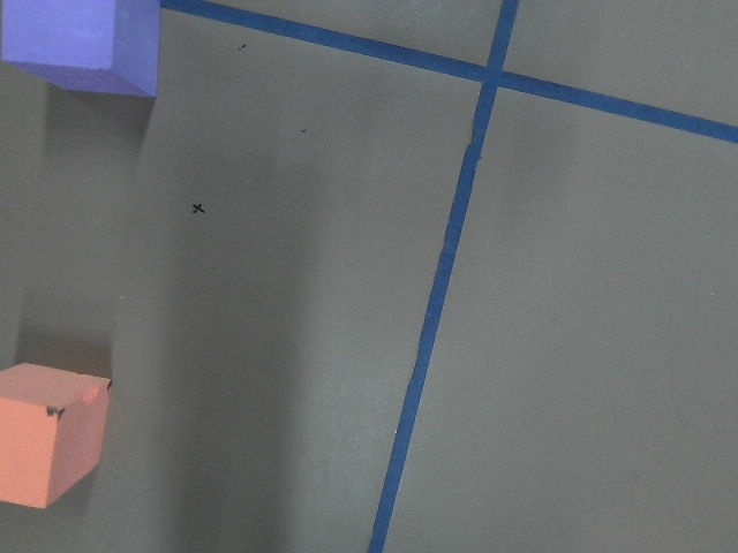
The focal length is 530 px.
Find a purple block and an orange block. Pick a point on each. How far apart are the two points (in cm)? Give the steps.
Purple block: at (83, 45), depth ≈ 28.0 cm
Orange block: at (52, 408), depth ≈ 29.8 cm
Gap across the image ≈ 19.8 cm
Depth gap = 29.8 - 28.0 = 1.8 cm
Straight-line distance = √(gap across the image² + depth gap²) = √(19.8² + 1.8²) = 19.9 cm
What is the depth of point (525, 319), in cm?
35.5
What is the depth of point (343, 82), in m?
0.341
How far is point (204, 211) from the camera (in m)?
0.348
